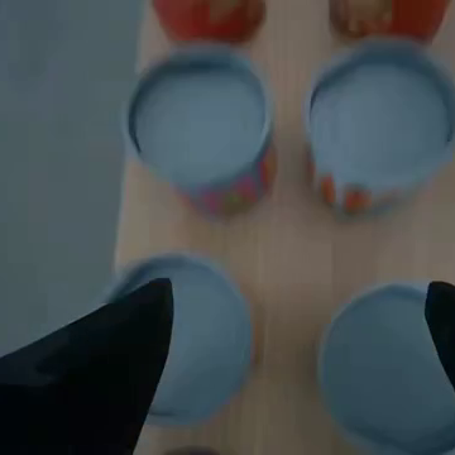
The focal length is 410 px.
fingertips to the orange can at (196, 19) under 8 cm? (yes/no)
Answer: no
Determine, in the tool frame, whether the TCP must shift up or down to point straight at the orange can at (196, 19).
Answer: up
